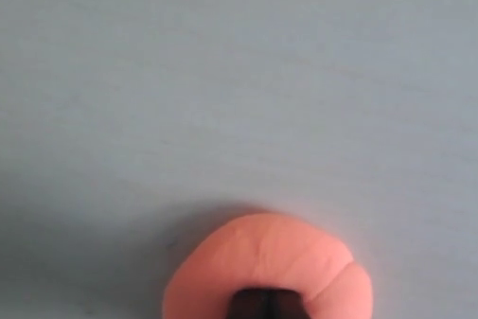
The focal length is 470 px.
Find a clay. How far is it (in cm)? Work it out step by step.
Location: (274, 260)
Edge pixels: (165, 289), (372, 287)
Apparent size = sqrt((372 - 165)^2 + (289 - 287)^2) = 207 px
Physical size: about 5.1 cm
Depth = focal length * physical size / apparent size = 470 * 5.1 / 207 = 11.6 cm
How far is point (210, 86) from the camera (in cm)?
10.9
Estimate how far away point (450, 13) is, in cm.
10.4
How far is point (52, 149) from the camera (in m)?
0.12
